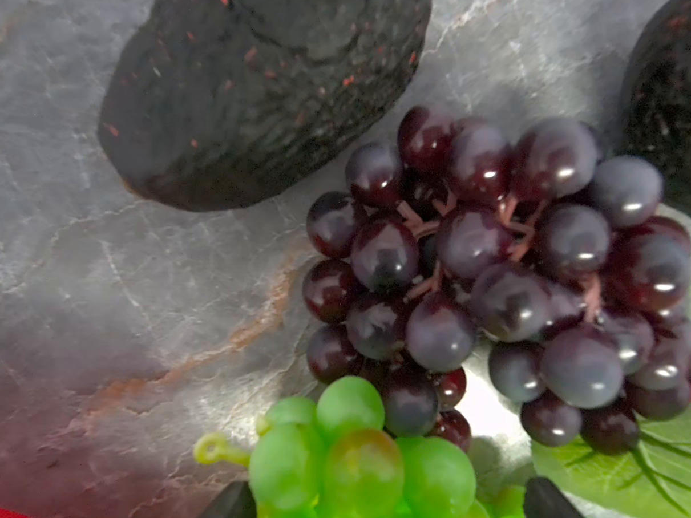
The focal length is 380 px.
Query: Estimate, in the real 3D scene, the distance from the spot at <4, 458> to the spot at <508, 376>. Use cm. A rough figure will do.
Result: ~17 cm
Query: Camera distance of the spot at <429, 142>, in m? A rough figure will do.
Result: Looks like 0.10 m.
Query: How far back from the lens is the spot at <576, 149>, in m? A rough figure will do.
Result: About 0.08 m.
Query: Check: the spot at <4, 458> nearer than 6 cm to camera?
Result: No
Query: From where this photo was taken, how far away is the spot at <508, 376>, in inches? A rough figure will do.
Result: Looks like 4 in.
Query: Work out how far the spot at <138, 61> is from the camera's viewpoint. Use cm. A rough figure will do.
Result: 9 cm, roughly.
